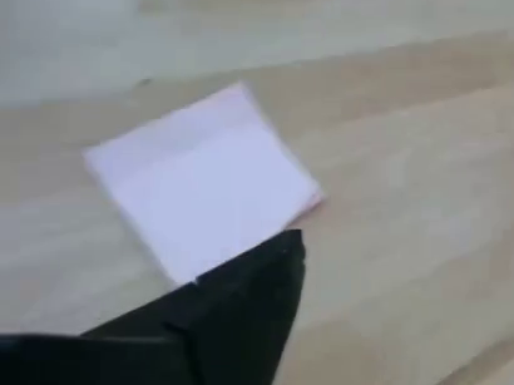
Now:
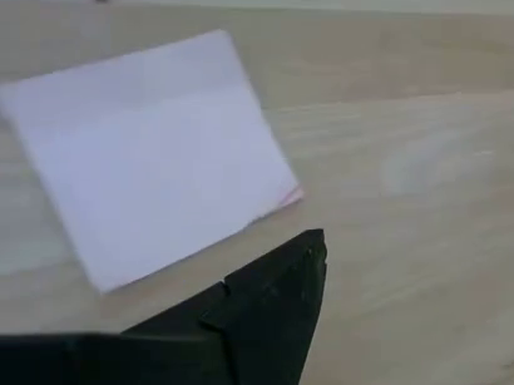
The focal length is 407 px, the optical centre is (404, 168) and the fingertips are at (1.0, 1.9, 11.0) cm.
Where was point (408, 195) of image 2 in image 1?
[412, 184]
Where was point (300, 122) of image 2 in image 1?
[314, 142]
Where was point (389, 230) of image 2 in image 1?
[402, 215]
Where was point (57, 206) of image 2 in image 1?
[138, 232]
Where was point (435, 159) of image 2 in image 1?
[430, 154]
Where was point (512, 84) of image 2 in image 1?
[480, 87]
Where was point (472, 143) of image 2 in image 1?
[459, 137]
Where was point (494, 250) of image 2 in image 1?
[496, 220]
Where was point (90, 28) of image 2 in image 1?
[138, 102]
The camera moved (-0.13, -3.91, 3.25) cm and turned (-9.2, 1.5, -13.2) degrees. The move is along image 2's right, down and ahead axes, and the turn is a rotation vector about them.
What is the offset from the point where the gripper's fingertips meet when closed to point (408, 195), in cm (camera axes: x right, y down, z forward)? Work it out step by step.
In image 1: (412, 184)
Lens distortion: small
Without the rotation = (412, 184) rotated by (9.2, -1.5, 13.2) degrees = (405, 119)
Shift in y = 119 - 195 = -76 px
Pixels from centre = 119 - 168 = -49 px
Depth = (focal length · move down - pixels from centre · move ahead) / shift = (407 · (-3.91) - (-49) · 3.25) / (-76) = (-1591.37 - (-159.25)) / (-76) = -1432.12 / (-76) = 18.8 cm
Right of the camera = (x - centre x) · depth / focal length = (408 - 404) · 18.8 / 407 = 0.2 cm
Down from the camera = (y - centre y) · depth / focal length = (195 - 168) · 18.8 / 407 = 1.2 cm
From the fingertips = (right, down, depth) - fingertips = (0.2, 1.2, 18.8) - (1.0, 1.9, 11.0) = (-0.8, -0.7, 7.8) cm
Is that point where the fingertips would close? no
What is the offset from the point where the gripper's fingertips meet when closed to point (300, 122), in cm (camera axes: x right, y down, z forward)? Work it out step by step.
In image 1: (314, 142)
Lens distortion: small
Without the rotation = (314, 142) rotated by (9.2, -1.5, 13.2) degrees = (316, 53)
Shift in y = 53 - 122 = -69 px
Pixels from centre = 53 - 168 = -115 px
Depth = (focal length · move down - pixels from centre · move ahead) / shift = (407 · (-3.91) - (-115) · 3.25) / (-69) = (-1591.37 - (-373.75)) / (-69) = -1217.62 / (-69) = 17.6 cm
Right of the camera = (x - centre x) · depth / focal length = (300 - 404) · 17.6 / 407 = -4.5 cm
Down from the camera = (y - centre y) · depth / focal length = (122 - 168) · 17.6 / 407 = -2.0 cm
From the fingertips = (right, down, depth) - fingertips = (-4.5, -2.0, 17.6) - (1.0, 1.9, 11.0) = (-5.5, -3.9, 6.6) cm
Is that point where the fingertips would close? no
